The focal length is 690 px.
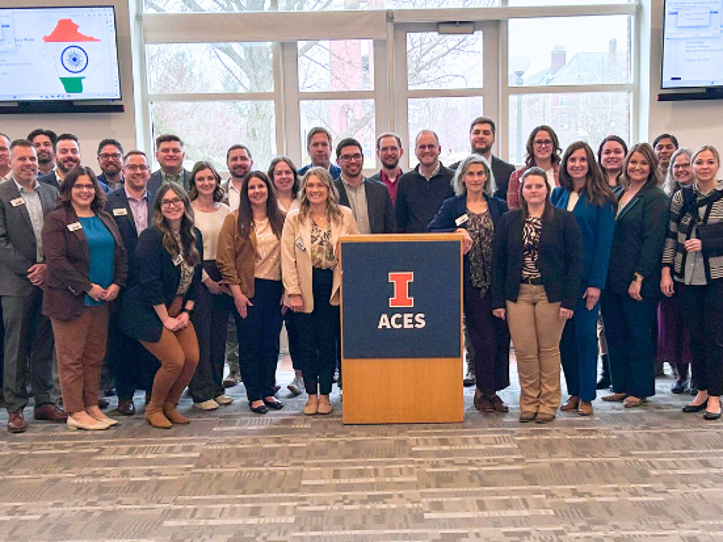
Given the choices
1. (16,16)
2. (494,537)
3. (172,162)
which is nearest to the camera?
(494,537)

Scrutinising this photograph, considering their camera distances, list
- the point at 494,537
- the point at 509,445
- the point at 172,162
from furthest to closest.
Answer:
1. the point at 172,162
2. the point at 509,445
3. the point at 494,537

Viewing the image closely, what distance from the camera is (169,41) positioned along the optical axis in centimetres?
685

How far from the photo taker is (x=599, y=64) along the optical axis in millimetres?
7356

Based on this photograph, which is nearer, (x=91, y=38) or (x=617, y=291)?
(x=617, y=291)

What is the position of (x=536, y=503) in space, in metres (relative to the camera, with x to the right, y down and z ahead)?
(0.77, 1.03, 3.14)

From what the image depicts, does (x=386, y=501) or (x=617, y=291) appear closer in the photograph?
(x=386, y=501)

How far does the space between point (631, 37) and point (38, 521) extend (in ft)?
23.0

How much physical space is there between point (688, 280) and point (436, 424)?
177 centimetres

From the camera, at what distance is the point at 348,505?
3114 millimetres

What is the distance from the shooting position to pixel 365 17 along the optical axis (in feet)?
22.5

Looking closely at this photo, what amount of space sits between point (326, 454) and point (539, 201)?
6.30 feet

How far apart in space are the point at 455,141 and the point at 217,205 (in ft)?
11.2

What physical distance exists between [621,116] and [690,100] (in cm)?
68

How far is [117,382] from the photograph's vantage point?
14.8 feet

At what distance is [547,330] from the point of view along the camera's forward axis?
4207 mm

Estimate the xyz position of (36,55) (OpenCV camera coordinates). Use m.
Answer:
(-3.07, -2.03, 6.35)

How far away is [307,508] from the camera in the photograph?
309cm

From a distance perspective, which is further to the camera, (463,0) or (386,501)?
(463,0)

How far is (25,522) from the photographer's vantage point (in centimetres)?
298

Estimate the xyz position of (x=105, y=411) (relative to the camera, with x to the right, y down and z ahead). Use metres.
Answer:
(-1.72, 0.94, 4.58)

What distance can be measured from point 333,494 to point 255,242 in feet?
5.75

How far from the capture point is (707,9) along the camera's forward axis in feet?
22.4
